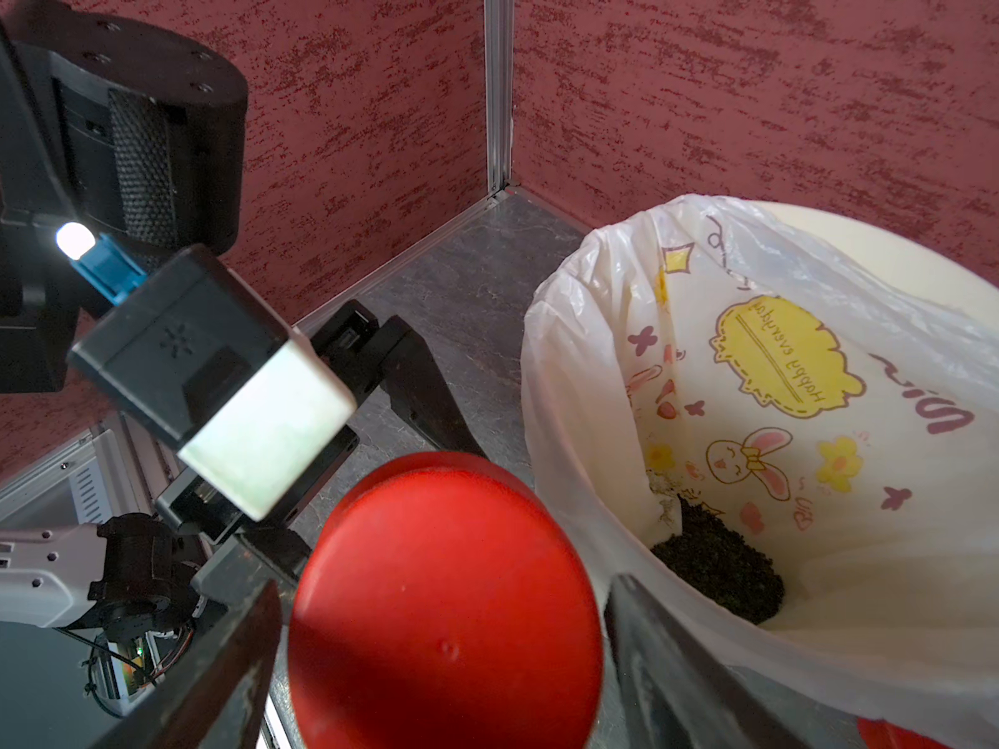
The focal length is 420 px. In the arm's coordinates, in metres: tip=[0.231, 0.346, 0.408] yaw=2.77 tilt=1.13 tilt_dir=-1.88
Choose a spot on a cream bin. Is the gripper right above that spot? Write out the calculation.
Cream bin: at (885, 273)
Spot straight below the gripper: (441, 606)
Gap right in the picture ≈ 0.257 m
Gap up in the picture ≈ 0.180 m
Picture right, in the arm's axes = (cos(yaw), sin(yaw)) = (cos(2.77), sin(2.77)) = (-0.932, 0.363)
Picture up, in the arm's axes = (-sin(yaw), cos(yaw)) = (-0.363, -0.932)
Move = gap right × picture right + gap up × picture up = 0.257 × (-0.932, 0.363) + 0.180 × (-0.363, -0.932) = (-0.305, -0.074) m
New position = tip + move = (0.231, 0.346) + (-0.305, -0.074) = (-0.074, 0.272) m
Distance to move = √((-0.305)² + (-0.074)²) = 0.314 m
Lined up (within 0.02 m)? 0.314 ≥ 0.02, so no
